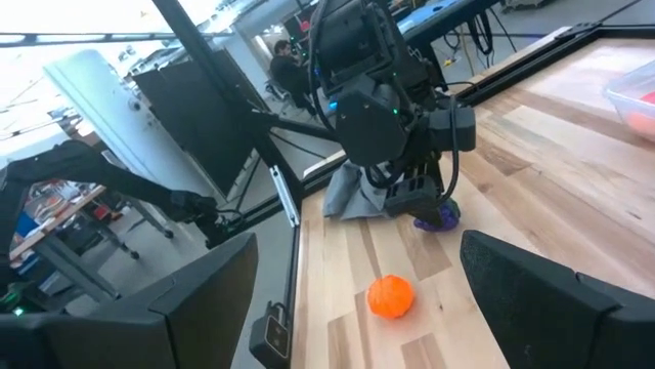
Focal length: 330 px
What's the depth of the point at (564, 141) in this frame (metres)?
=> 0.479 m.
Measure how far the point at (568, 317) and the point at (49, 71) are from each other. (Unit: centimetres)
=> 464.5 cm.
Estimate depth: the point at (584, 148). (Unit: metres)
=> 0.448 m.
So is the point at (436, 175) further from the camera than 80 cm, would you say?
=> No.
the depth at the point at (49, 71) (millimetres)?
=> 3433 mm.
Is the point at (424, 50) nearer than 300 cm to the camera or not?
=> Yes.
